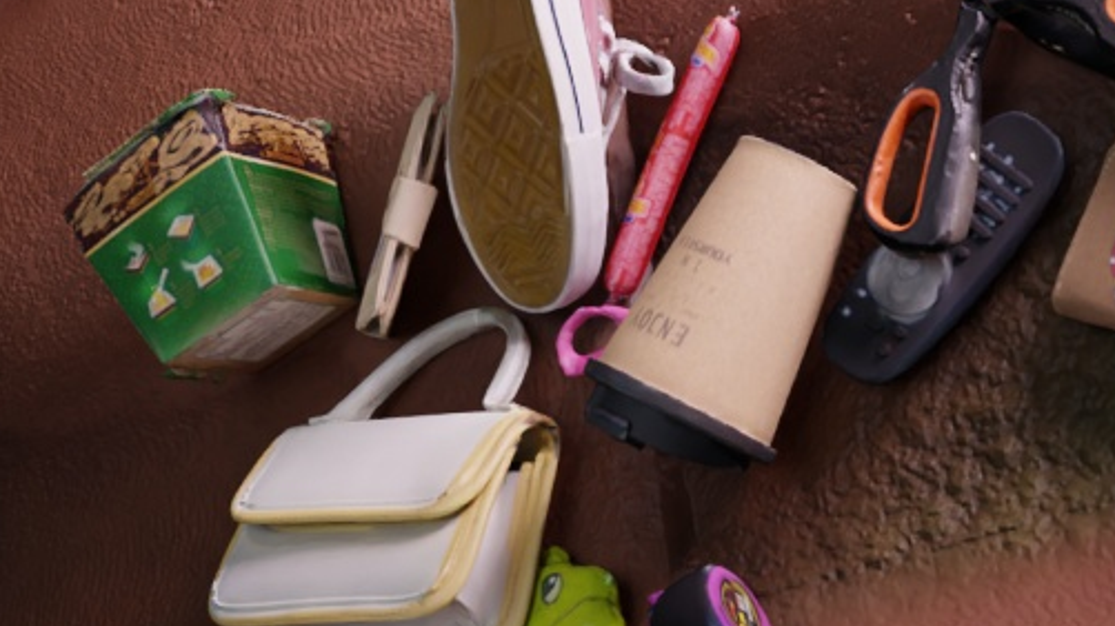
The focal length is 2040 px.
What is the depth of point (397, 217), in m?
0.997
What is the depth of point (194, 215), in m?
0.992
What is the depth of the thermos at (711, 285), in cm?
89.1
